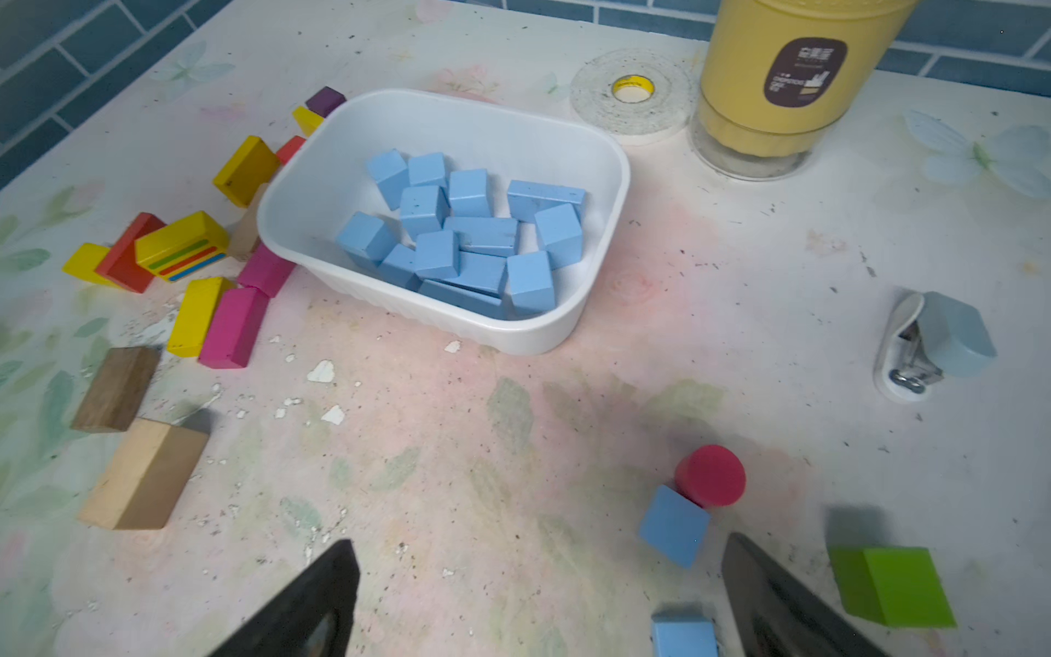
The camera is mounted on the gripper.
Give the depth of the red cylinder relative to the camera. 200 millimeters
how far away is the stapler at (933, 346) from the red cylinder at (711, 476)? 146 millimeters
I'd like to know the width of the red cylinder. 35 millimeters
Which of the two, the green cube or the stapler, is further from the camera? The stapler
